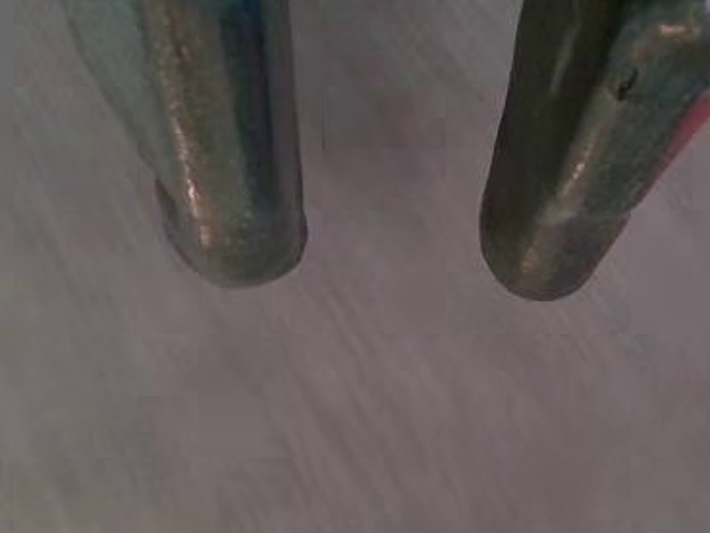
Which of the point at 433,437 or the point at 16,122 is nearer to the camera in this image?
the point at 16,122

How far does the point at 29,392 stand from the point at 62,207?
0.042 meters

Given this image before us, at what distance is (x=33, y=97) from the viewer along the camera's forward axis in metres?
0.133

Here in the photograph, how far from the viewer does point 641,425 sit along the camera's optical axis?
0.181 meters

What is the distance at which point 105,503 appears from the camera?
0.545 feet

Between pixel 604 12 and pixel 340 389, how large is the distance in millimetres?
109

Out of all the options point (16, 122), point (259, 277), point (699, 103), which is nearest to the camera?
point (699, 103)

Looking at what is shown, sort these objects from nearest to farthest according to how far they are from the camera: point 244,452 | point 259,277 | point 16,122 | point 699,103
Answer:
point 699,103
point 259,277
point 16,122
point 244,452

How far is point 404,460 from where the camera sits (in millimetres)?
165

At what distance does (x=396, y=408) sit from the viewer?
6.31 inches

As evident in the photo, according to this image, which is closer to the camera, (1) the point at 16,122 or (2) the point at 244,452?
(1) the point at 16,122

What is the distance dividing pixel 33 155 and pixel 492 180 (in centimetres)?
8.6

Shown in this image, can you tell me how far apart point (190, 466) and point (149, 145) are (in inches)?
4.27

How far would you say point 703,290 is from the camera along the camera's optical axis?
0.179m

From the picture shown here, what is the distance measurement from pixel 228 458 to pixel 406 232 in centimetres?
6.2

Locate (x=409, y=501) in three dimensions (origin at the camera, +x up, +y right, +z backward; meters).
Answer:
(-0.053, 0.012, -0.169)

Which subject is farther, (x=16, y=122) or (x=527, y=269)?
(x=16, y=122)

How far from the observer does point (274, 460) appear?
0.162 m

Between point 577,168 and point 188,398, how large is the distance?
107 mm

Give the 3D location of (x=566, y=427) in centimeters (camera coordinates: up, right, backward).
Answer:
(-3.8, 4.9, -17.3)

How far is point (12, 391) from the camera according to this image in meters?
0.155

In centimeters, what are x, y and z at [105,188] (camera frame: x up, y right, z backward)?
(1.4, -4.5, -13.8)

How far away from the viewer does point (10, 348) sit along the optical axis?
0.151 m
